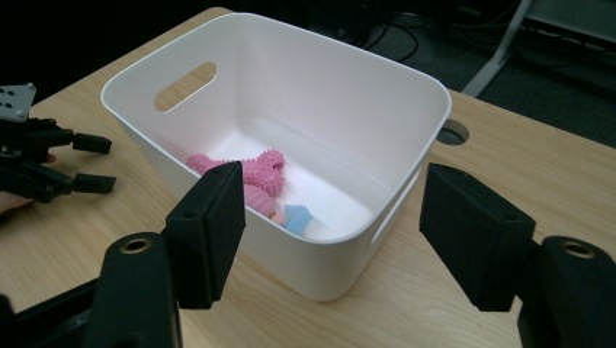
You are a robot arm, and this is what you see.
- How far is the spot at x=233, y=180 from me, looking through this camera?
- 9.1cm
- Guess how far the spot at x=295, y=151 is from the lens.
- 40.0cm
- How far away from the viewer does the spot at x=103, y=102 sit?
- 25.4cm
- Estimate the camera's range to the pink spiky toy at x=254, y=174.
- 34.1cm
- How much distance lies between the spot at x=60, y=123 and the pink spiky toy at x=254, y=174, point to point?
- 33.7cm
